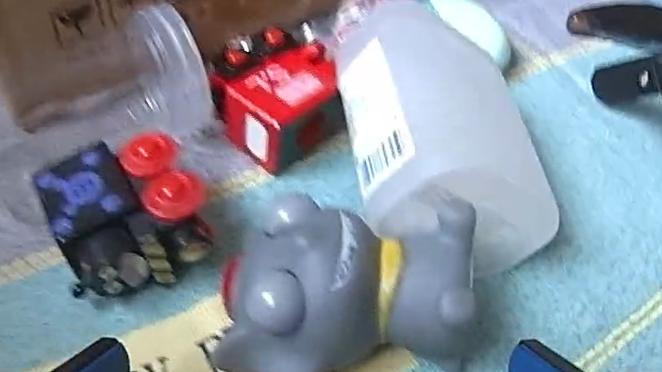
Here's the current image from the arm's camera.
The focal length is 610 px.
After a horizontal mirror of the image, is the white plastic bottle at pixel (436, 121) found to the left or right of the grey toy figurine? left
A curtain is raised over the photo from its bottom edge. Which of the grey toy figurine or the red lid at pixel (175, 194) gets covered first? the grey toy figurine
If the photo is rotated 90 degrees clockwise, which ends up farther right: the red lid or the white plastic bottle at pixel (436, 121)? the white plastic bottle
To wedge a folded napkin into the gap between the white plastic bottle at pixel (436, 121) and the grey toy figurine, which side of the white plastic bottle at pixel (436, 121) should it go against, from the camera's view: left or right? left
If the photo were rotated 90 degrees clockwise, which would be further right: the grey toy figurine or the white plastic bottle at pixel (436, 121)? the white plastic bottle
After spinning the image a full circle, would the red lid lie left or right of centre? left
